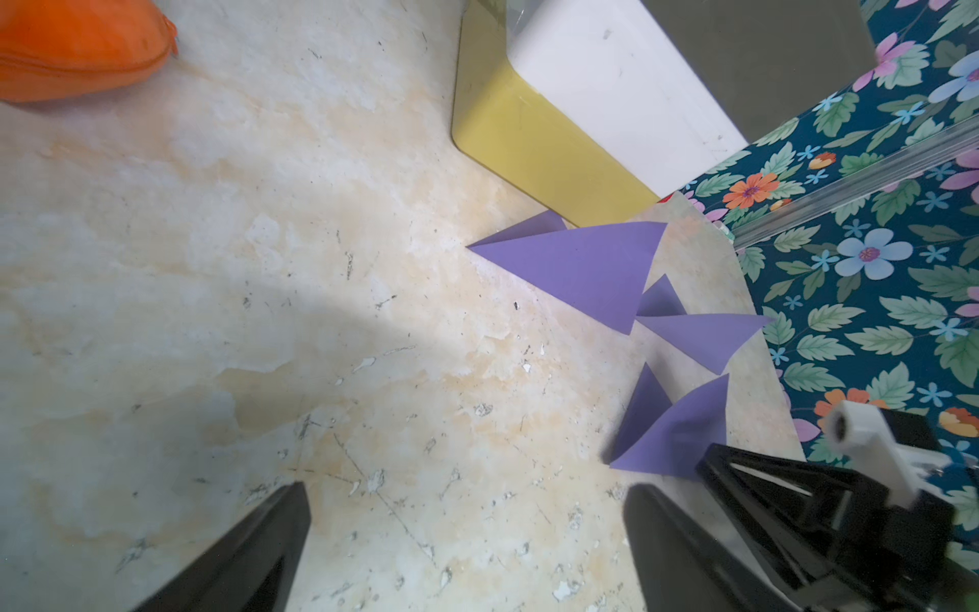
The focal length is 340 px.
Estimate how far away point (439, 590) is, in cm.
17.1
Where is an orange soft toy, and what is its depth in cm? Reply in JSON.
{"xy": [76, 47], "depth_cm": 12.4}
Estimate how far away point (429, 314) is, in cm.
22.3
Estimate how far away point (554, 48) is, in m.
0.212
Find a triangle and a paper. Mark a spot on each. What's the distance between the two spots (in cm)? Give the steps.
Triangle: pixel (709, 336), depth ≈ 39.5 cm
Paper: pixel (586, 264), depth ≈ 27.4 cm
Offset in the image plane ≈ 19.3 cm
Depth offset = 39.5 − 27.4 = 12.1 cm
Distance = √(offset in the image plane² + depth offset²) = √(19.3² + 12.1²) = 22.8 cm
